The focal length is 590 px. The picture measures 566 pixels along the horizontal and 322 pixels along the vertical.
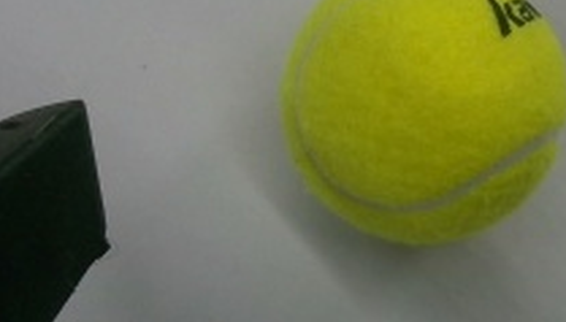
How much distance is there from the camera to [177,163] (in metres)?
0.18

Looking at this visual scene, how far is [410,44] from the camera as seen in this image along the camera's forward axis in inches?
4.32

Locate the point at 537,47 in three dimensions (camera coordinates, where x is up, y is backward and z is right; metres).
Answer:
(0.023, -0.113, 0.052)

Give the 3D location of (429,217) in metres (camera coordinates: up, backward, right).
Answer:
(-0.012, -0.120, 0.030)

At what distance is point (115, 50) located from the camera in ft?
0.61

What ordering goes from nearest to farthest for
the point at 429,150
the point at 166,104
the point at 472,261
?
the point at 429,150, the point at 472,261, the point at 166,104

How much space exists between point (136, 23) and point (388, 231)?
0.11 m

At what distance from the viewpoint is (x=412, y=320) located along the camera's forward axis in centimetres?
15.9

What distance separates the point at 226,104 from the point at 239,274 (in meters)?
0.05

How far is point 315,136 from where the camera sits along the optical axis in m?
0.12

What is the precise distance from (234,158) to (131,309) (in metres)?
0.05

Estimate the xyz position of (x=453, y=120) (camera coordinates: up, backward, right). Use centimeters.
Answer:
(0.8, -10.8, 3.2)

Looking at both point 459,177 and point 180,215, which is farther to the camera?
point 180,215

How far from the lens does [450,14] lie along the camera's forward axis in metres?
0.11

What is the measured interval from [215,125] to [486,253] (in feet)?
0.28

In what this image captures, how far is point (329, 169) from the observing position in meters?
0.12

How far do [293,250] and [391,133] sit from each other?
0.07m

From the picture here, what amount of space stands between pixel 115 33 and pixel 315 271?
0.10 meters

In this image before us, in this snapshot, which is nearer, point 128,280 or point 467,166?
point 467,166

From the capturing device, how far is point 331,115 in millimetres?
117

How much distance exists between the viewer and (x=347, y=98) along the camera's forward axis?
0.11 m

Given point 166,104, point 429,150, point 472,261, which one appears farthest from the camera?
point 166,104
